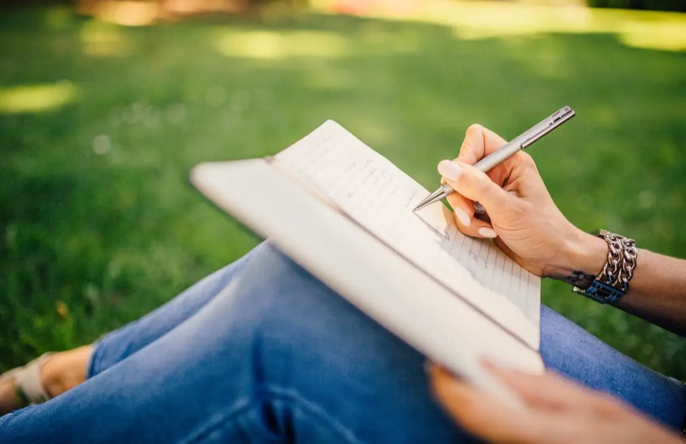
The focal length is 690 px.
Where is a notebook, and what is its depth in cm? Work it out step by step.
Position in the image: (385, 249)
Opposite edges: (201, 164), (542, 361)
Size in the image = √((542 - 201)² + (361 - 164)²) = 394 px
Actual size ≈ 20.5 cm
Distance from the camera = focal length · actual size / size in the image = 690 · 20.5 / 394 = 35.9 cm
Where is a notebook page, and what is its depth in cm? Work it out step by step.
Position in the image: (418, 230)
Opposite edges: (300, 139), (537, 320)
Size in the image = √((537 - 300)² + (320 - 139)²) = 298 px
Actual size ≈ 17.8 cm
Distance from the camera = focal length · actual size / size in the image = 690 · 17.8 / 298 = 41.2 cm
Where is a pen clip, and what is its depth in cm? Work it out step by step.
Position in the image: (551, 125)
Opposite edges: (521, 147), (571, 109)
Size in the image = √((571 - 521)² + (147 - 109)²) = 63 px
Actual size ≈ 4.5 cm
Distance from the camera = focal length · actual size / size in the image = 690 · 4.5 / 63 = 49.3 cm
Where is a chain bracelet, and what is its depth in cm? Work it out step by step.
Position in the image: (613, 270)
Opposite edges: (600, 303), (626, 238)
Size in the image = √((626 - 600)² + (303 - 238)²) = 70 px
Actual size ≈ 4.7 cm
Distance from the camera = focal length · actual size / size in the image = 690 · 4.7 / 70 = 46.3 cm
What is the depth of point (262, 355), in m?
0.36
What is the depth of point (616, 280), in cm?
45.5
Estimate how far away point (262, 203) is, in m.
0.33
